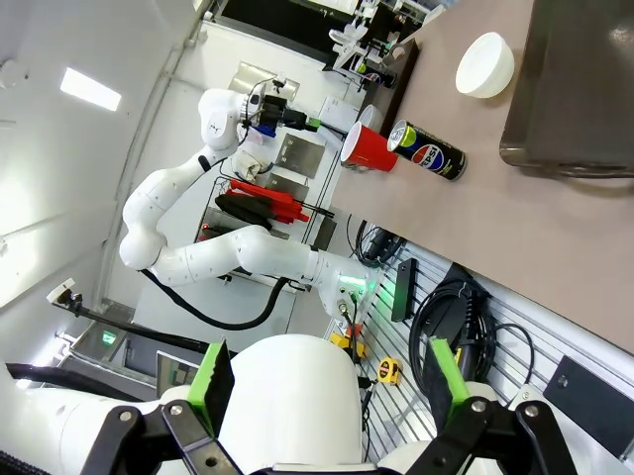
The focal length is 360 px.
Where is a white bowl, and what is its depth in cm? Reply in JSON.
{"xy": [487, 64], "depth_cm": 42.4}
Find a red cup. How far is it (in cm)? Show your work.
Position in the image: (364, 148)
Endpoints: (362, 167), (378, 134)
Apparent size = sqrt((378 - 362)**2 + (167 - 134)**2) = 37 px
Real size ~ 8.5 cm
Depth = focal length * real size / apparent size = 360 * 8.5 / 37 = 82.7 cm
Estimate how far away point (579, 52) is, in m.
0.307
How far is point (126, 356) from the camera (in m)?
4.902
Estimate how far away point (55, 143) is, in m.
2.141
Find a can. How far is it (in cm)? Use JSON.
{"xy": [414, 143], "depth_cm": 47.9}
